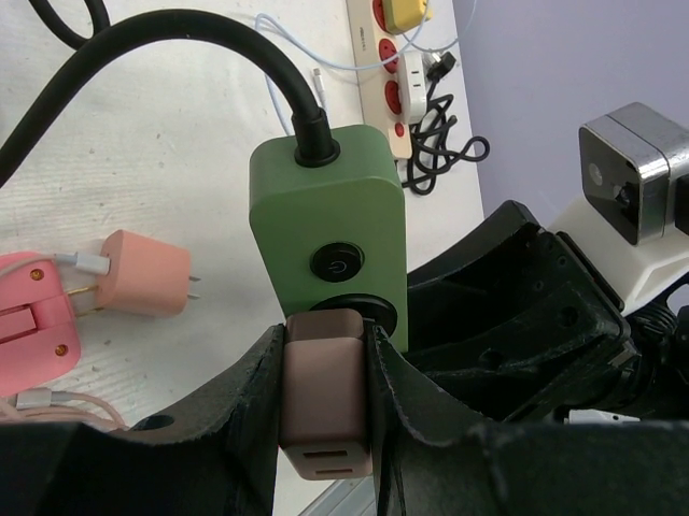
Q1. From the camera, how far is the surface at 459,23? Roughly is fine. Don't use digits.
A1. twenty-nine inches

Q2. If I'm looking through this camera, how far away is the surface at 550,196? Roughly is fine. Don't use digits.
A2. twenty-seven inches

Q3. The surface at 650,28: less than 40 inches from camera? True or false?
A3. true

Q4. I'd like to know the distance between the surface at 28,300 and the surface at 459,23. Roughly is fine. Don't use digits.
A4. thirty inches

